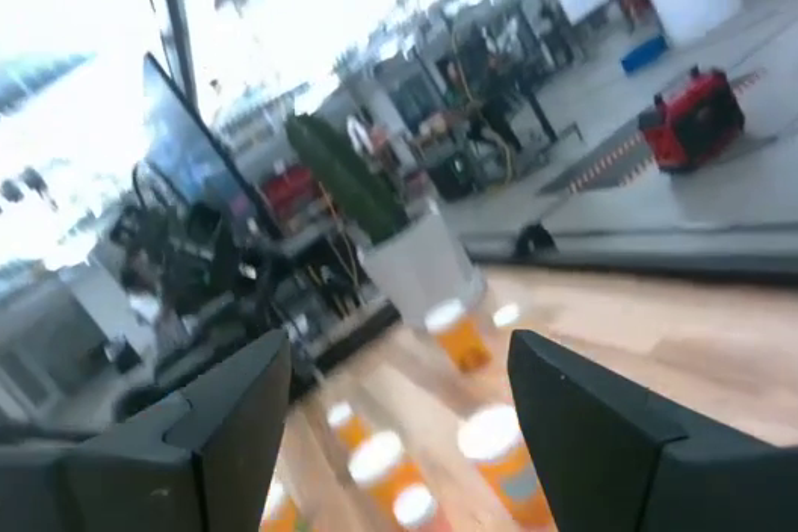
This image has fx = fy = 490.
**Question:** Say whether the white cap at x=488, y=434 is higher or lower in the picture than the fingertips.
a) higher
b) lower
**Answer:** b) lower

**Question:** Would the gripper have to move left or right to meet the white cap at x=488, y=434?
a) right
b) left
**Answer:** a) right

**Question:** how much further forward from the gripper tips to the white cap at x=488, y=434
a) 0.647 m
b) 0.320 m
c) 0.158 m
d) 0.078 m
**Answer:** c) 0.158 m

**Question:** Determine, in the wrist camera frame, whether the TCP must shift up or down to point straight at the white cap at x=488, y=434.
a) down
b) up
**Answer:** a) down

